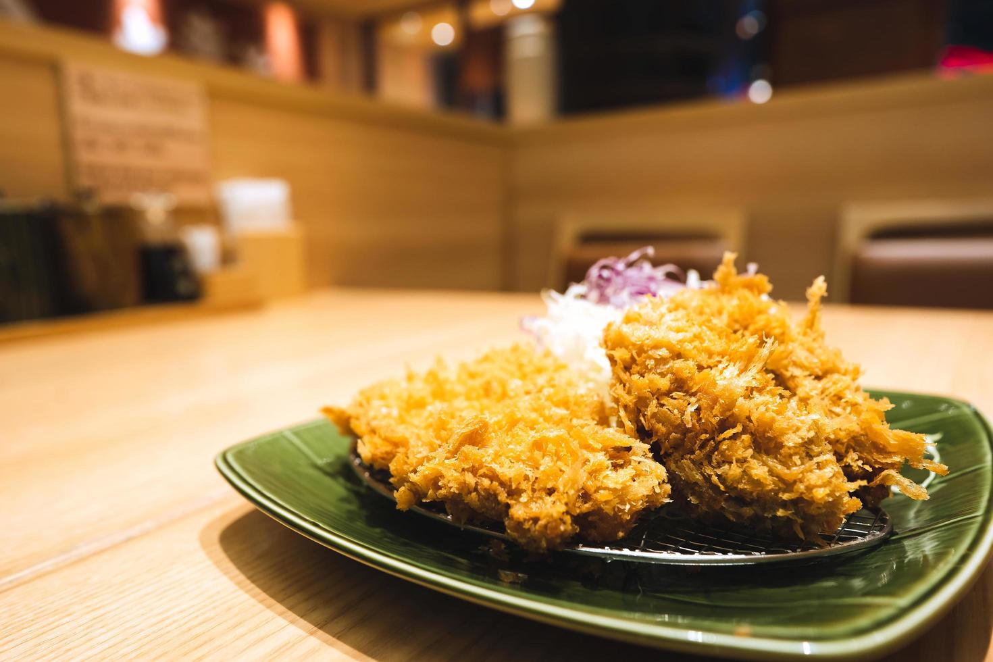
Input: Depth of the metal wire rack located at (687, 534) from the viewer? Reply in plain English.
Output: Roughly 24.5 cm from the viewpoint.
Input: Set the gripper width for the fried pork cutlet located at (756, 409): how wide is it? Reply in plain English.
Output: That'd be about 8.4 cm.
Input: So how far is the fried pork cutlet located at (756, 409) from the metal wire rack located at (687, 534)? Reply in plain English.
Output: Looks like 4.5 cm.
Input: The metal wire rack located at (687, 534) — how long is it? Reply in plain English.
Output: About 15.9 cm, I think.
